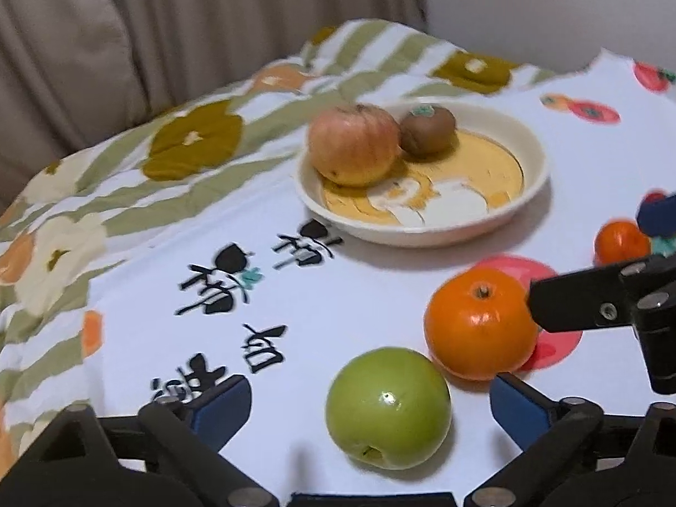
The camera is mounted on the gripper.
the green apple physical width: 5.2cm
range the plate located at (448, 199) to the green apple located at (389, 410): 19.1cm
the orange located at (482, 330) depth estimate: 18.3cm
